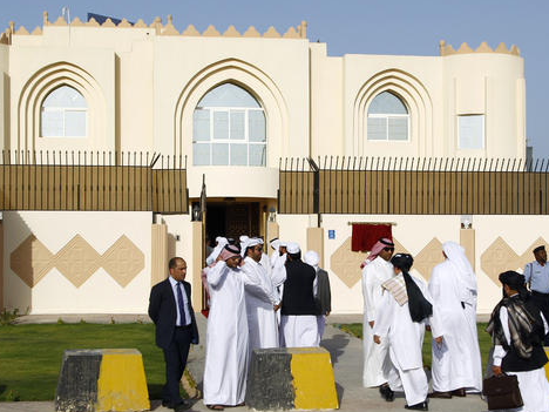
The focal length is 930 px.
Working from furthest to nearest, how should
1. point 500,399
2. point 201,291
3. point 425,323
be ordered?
point 201,291, point 425,323, point 500,399

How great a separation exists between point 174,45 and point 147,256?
5865mm

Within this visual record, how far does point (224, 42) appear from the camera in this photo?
2487 cm

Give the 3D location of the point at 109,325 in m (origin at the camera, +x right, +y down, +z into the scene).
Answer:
(-3.47, 2.52, 19.67)

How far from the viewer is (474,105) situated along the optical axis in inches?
1022

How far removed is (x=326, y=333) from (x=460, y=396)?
704 cm

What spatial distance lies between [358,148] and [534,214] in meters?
5.25

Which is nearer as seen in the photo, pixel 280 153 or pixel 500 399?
pixel 500 399

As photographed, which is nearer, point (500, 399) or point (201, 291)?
point (500, 399)

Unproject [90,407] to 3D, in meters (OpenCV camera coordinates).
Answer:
(-2.02, 2.22, 10.27)

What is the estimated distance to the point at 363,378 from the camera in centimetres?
1250

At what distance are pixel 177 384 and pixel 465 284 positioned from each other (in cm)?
369

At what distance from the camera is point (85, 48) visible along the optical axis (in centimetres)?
2491

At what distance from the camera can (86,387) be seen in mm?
10283

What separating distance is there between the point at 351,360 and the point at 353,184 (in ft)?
30.3

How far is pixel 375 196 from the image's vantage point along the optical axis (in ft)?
76.7

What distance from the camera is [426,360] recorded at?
14486 mm

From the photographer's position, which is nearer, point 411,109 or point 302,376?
point 302,376

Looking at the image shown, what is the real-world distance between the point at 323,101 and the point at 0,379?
15306 mm

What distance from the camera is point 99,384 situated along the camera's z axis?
10313 millimetres

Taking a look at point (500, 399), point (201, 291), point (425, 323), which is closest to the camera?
point (500, 399)

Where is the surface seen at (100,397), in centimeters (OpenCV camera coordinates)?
(-192, 211, 1031)

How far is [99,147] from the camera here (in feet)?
82.9
